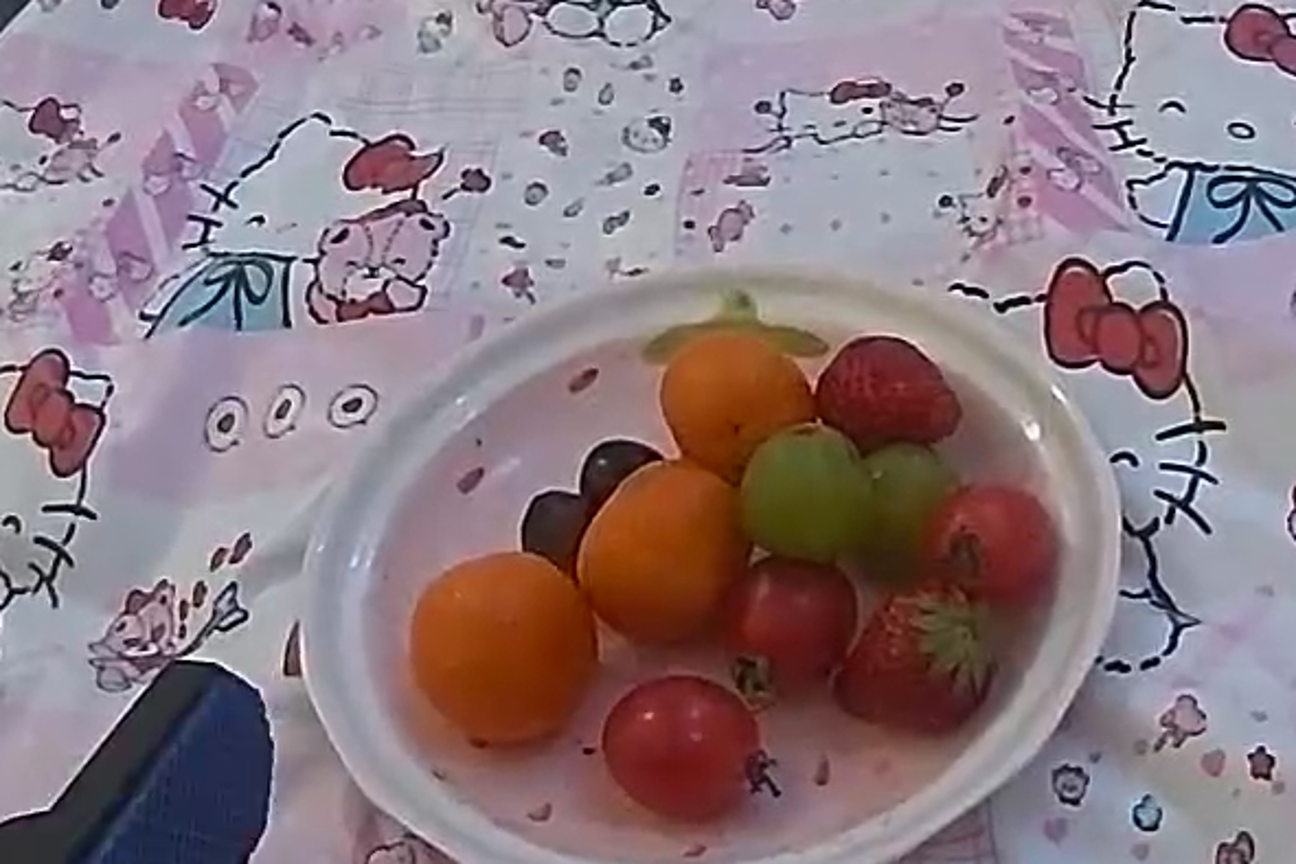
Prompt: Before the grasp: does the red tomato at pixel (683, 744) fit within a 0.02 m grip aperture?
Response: No.

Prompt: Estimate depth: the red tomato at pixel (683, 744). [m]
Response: The depth is 0.280 m.

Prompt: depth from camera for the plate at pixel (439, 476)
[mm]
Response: Maybe 360 mm.

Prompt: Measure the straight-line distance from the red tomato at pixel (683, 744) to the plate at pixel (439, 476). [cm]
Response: Close to 11.9 cm.

